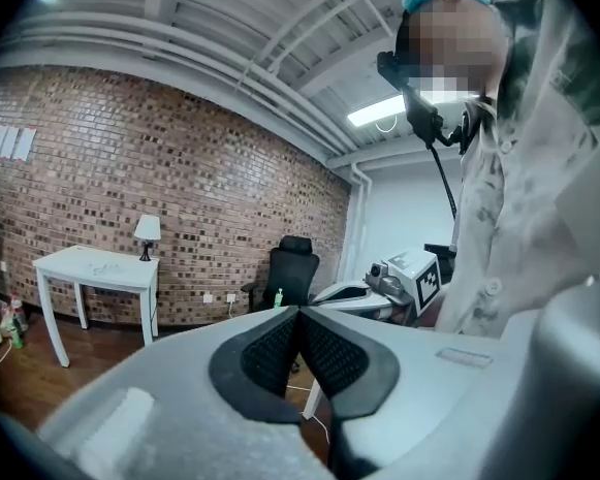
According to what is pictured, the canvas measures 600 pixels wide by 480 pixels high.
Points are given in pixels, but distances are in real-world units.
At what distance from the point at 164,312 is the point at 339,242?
2.691 metres

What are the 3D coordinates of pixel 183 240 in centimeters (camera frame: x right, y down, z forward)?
(-106.0, 0.8, 121.6)

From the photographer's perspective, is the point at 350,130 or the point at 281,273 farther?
the point at 350,130

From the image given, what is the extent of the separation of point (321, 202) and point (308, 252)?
106.9 cm

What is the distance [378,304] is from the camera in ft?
0.618

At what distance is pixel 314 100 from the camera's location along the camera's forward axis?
61.91 inches

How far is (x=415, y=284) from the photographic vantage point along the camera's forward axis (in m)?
0.177

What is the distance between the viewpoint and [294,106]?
1351mm

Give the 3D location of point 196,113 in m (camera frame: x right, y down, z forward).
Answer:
(-0.992, -1.225, 1.062)

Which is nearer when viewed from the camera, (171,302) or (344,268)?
(171,302)

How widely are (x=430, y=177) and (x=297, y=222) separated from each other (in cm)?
204.7

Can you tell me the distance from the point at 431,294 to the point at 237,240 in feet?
5.350

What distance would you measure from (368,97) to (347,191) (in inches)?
63.55

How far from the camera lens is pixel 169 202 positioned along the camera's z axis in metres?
1.093

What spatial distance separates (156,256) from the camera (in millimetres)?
1068

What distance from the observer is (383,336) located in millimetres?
72

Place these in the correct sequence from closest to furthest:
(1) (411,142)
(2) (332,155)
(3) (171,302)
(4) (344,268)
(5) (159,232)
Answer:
(5) (159,232)
(3) (171,302)
(1) (411,142)
(2) (332,155)
(4) (344,268)

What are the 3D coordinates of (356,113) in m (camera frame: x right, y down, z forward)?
(0.527, -1.148, 1.129)

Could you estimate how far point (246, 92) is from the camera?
1136mm

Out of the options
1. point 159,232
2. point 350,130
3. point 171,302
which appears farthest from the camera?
point 350,130

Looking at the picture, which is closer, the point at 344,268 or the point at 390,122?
the point at 390,122

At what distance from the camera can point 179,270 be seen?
3.980 feet

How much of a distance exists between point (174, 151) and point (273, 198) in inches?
45.06
